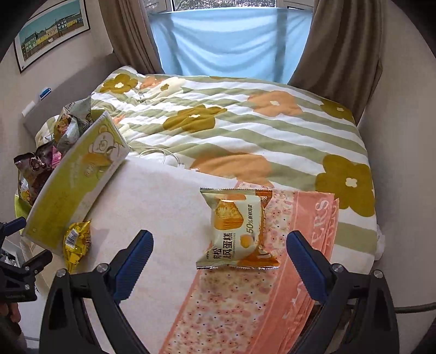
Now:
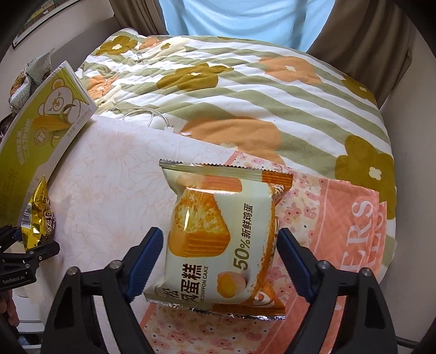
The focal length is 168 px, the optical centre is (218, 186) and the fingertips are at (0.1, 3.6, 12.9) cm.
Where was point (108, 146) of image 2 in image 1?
[149, 180]
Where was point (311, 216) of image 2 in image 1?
[288, 213]
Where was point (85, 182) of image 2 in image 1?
[135, 205]
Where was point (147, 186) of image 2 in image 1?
[187, 204]
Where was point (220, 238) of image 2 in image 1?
[239, 220]
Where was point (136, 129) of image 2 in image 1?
[169, 168]
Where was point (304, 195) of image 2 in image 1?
[282, 202]
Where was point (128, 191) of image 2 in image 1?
[174, 208]
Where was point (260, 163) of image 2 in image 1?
[254, 187]
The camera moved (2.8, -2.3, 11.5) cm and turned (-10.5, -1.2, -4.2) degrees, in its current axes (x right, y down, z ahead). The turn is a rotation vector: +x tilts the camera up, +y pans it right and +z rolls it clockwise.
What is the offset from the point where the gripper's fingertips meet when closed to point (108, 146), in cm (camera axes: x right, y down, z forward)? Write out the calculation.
Same point in image 1: (149, 180)
Lens distortion: too large to triangulate
Estimated depth ≈ 19.6 cm
Right of the camera ≈ -15.5 cm
Down from the camera ≈ -5.8 cm
From the fingertips = (right, down, depth) - fingertips = (-15.5, -5.8, 19.6) - (0.1, 3.6, 12.9) = (-15.6, -9.4, 6.7) cm
Would the fingertips close on that exact spot? no
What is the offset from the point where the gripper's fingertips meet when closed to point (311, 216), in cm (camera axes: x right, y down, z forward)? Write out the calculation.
Same point in image 1: (288, 213)
Lens distortion: large, but it mostly cancels out here
Corrected for the turn = (288, 213) rotated by (10.5, 1.2, 4.2) degrees = (290, 187)
Shift in y = 187 - 216 = -29 px
Pixels from centre = 187 - 186 = 1 px
Depth = (focal length × move down - pixels from centre × move ahead) / shift = (168 × (-2.3) - 1 × 11.5) / (-29) = (-386.4 - 11.5) / (-29) = -397.9 / (-29) = 13.7 cm
Right of the camera ≈ 8.7 cm
Down from the camera ≈ 2.8 cm
From the fingertips = (right, down, depth) - fingertips = (8.7, 2.8, 13.7) - (0.1, 3.6, 12.9) = (8.6, -0.8, 0.8) cm
Would the fingertips close on that exact spot? no
